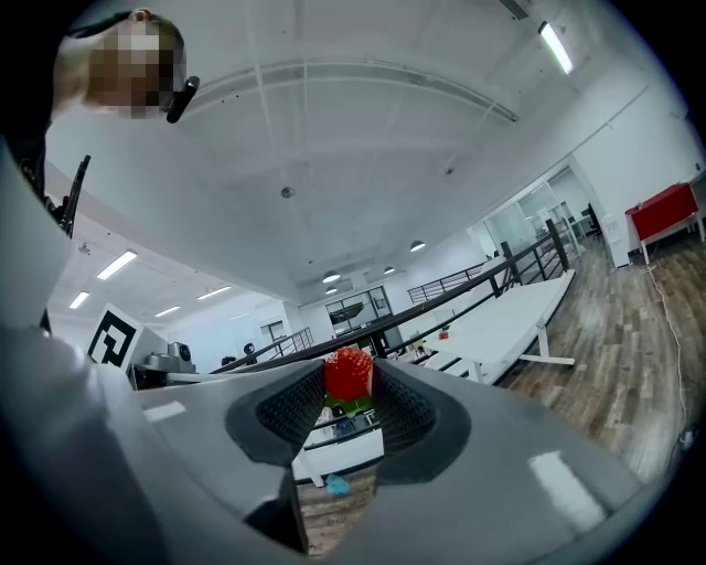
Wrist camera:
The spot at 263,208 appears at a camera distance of 3.98 metres.
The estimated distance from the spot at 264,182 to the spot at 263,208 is 0.82 metres.
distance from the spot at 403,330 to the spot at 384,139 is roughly 12.30 metres
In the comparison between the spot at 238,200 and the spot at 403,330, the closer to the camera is the spot at 238,200.
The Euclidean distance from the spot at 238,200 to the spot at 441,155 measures 6.13 metres.
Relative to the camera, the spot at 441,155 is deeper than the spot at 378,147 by 0.71 metres.
